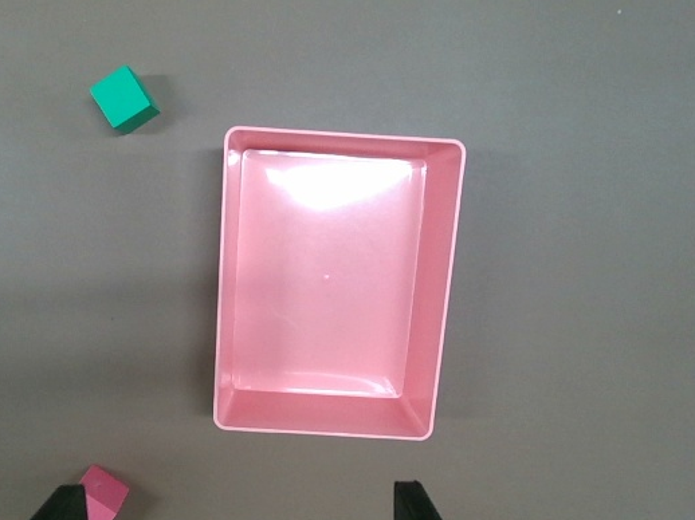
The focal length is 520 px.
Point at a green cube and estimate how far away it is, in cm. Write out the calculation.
Position in the image: (121, 97)
Edges: (103, 114), (144, 87)
Size in the image = sqrt((144 - 103)^2 + (114 - 87)^2) = 49 px
Physical size: about 5.3 cm
Depth = focal length * physical size / size in the image = 520 * 5.3 / 49 = 56.2 cm
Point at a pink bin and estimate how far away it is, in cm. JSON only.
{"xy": [340, 221], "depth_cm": 62.4}
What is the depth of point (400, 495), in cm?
13.9
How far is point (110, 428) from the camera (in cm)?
68.2
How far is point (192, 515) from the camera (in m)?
0.705
